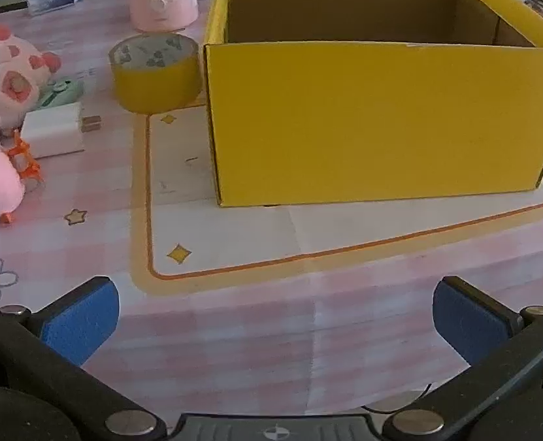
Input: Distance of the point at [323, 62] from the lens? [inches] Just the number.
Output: 10.1
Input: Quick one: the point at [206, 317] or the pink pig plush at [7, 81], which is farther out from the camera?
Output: pink pig plush at [7, 81]
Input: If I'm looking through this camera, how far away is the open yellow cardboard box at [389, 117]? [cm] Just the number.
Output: 28.4
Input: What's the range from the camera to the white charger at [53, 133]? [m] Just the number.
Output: 0.359
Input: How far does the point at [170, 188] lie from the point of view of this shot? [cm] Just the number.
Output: 34.3
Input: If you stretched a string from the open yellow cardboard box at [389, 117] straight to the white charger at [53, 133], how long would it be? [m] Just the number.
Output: 0.257
